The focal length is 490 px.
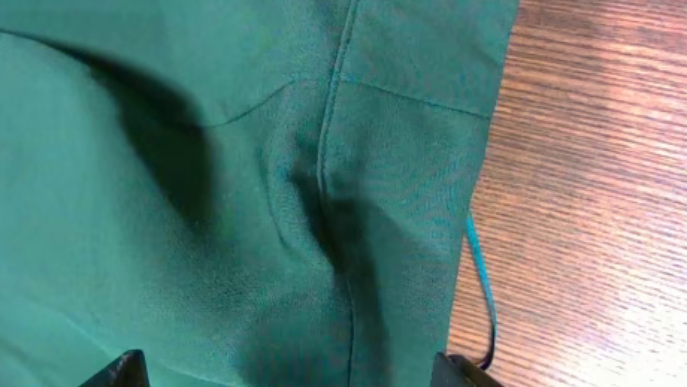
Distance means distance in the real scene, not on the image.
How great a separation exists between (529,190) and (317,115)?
0.078 metres

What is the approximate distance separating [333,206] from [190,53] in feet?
0.280

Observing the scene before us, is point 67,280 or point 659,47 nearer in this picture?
point 659,47

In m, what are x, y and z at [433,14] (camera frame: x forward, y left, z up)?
(0.158, -0.028, 0.057)

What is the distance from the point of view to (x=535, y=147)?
0.553 feet

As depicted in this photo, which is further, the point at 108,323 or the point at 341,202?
the point at 108,323

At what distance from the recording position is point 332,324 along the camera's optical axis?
17.7cm

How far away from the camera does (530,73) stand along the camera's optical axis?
0.162 meters

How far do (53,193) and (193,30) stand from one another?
0.325 feet

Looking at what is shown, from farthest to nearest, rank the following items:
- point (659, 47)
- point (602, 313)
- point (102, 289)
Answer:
point (102, 289) > point (602, 313) > point (659, 47)

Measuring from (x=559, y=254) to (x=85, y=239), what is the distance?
0.619 ft

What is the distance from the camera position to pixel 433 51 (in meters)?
0.161

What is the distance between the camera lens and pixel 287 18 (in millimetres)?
171

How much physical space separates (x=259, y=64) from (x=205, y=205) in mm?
59

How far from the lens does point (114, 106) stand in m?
0.193

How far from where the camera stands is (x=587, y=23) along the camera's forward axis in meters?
0.154

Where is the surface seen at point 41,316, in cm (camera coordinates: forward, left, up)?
(25.3, 16.8, -6.8)

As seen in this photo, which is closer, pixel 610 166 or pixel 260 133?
pixel 610 166

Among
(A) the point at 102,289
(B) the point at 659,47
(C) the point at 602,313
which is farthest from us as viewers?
(A) the point at 102,289

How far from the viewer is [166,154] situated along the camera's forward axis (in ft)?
0.629

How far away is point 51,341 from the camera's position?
258 millimetres

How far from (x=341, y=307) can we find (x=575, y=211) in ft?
0.285

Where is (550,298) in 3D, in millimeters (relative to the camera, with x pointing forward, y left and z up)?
(181, -74, -38)
